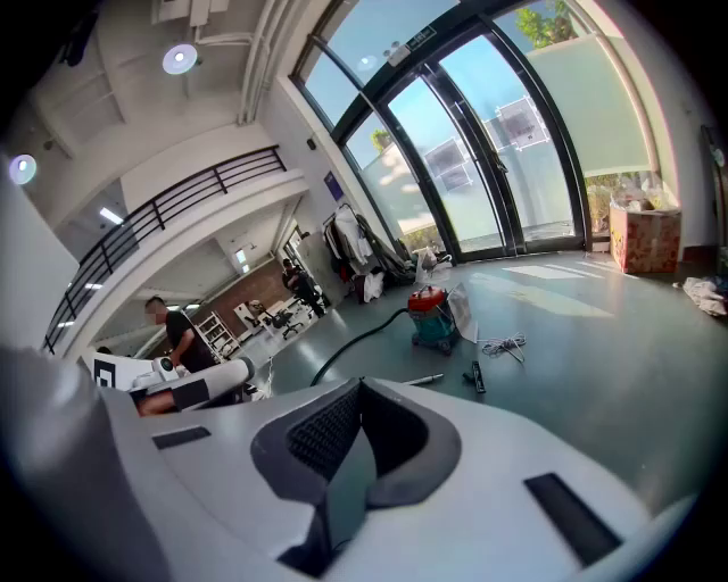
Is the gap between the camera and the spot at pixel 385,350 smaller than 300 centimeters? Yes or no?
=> Yes.
